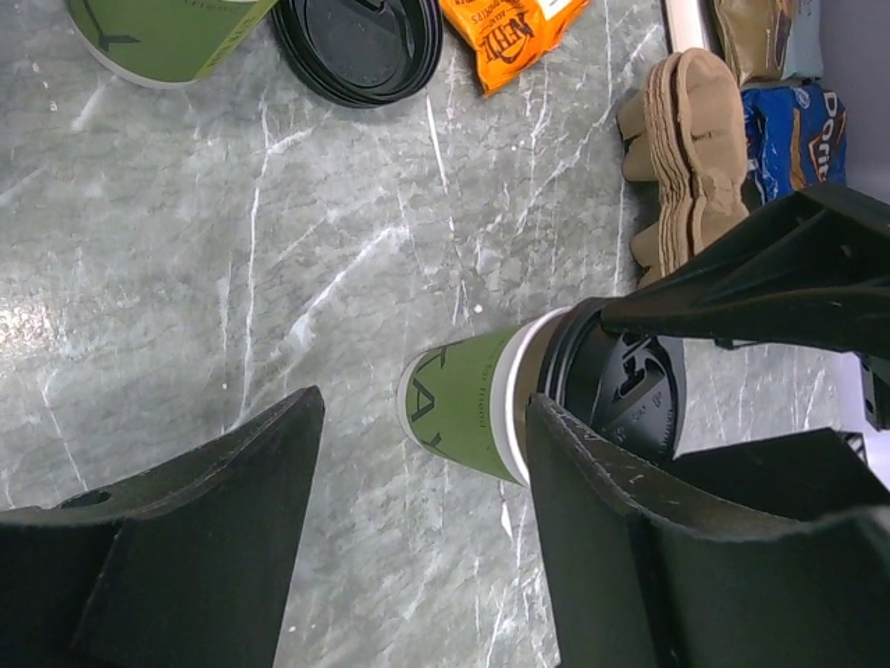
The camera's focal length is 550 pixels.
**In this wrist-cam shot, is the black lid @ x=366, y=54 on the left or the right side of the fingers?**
left

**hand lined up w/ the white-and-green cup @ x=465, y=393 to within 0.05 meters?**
no

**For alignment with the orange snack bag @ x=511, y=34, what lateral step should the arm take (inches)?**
1.9 inches to the right

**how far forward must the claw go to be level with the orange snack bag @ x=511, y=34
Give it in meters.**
0.305 meters

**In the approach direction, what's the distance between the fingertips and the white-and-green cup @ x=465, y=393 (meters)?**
0.060 meters

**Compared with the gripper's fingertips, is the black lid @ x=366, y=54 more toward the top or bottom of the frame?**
top

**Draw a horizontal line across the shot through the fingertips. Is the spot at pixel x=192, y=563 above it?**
no

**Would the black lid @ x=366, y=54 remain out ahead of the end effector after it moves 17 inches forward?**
no

